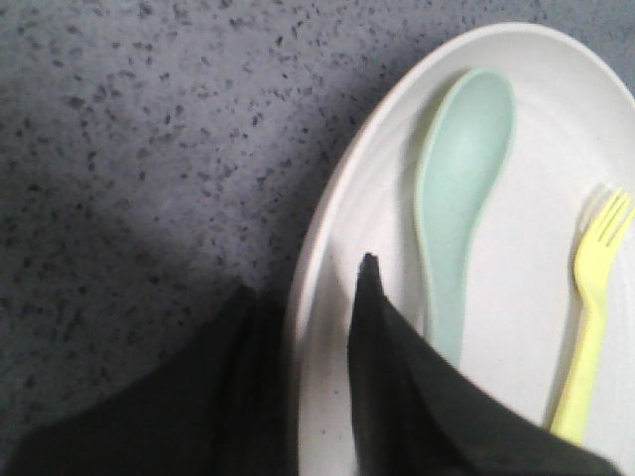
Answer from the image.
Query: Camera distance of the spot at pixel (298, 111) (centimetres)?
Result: It's about 14.4 cm away.
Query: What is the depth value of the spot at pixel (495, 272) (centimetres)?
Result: I'd say 18.6 cm.
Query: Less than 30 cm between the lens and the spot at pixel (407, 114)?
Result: yes
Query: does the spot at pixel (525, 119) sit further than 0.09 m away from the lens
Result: yes
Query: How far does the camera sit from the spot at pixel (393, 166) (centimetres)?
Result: It's 15.4 cm away.
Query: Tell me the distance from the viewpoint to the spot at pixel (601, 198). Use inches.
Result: Looks like 8.8 in.
